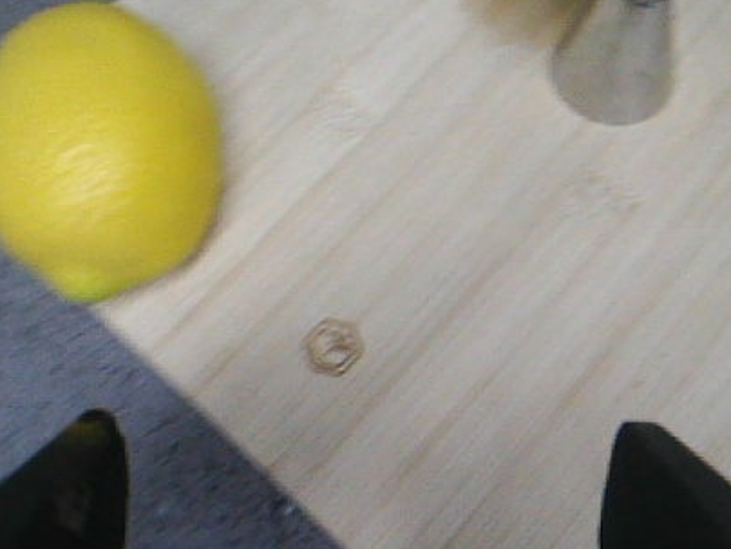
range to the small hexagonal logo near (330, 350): 264 mm
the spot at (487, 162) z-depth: 282 mm
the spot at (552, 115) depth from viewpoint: 286 mm
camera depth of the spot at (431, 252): 273 mm
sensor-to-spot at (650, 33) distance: 258 mm
